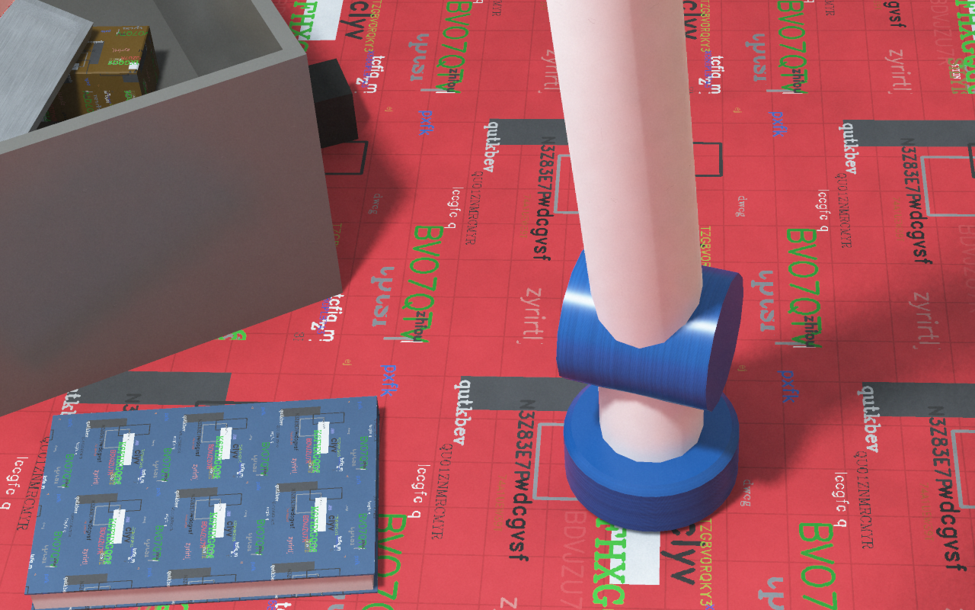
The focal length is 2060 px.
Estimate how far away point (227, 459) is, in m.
1.057
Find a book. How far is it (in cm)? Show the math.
Location: (208, 505)
Endpoints: (37, 514), (378, 494)
Apparent size = √((378 - 37)² + (514 - 494)²) = 342 px
Physical size ≈ 17.2 cm
Distance from the camera = focal length · physical size / apparent size = 2060 · 17.2 / 342 = 103.6 cm
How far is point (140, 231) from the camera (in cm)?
106.7
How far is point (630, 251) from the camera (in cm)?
88.7
